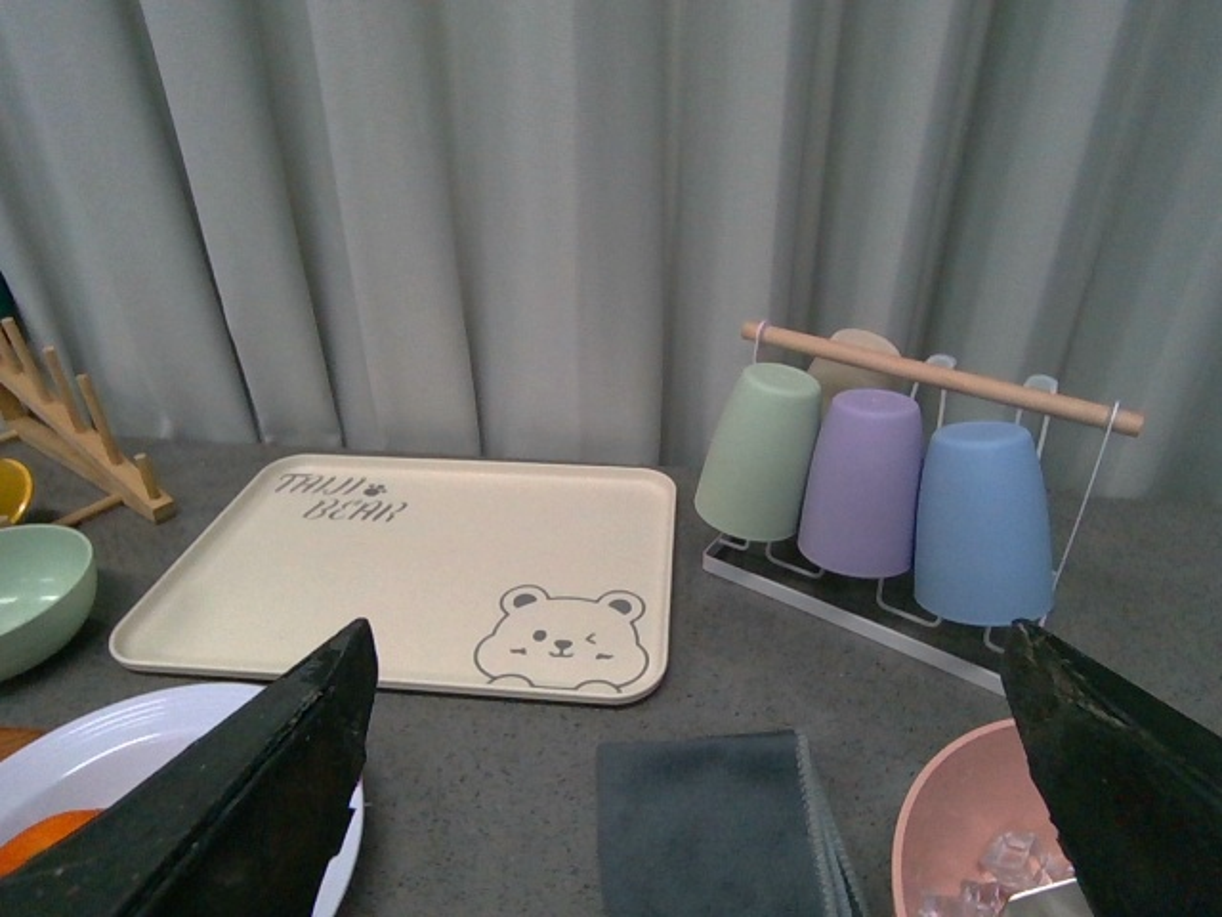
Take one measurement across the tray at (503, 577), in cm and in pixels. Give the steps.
True size ≈ 38.0 cm
Edges: (179, 558), (669, 589)
Size in pixels = sqrt((669 - 179)^2 + (589 - 558)^2) = 491 px
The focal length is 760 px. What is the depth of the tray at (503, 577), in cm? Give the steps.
Depth = focal length * true size / size in pixels = 760 * 38.0 / 491 = 58.8 cm
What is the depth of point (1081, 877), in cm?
8.7
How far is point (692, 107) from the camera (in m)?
0.590
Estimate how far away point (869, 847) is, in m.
0.386
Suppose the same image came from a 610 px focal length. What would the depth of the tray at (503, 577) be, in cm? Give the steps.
Depth = focal length * true size / size in pixels = 610 * 38.0 / 491 = 47.2 cm
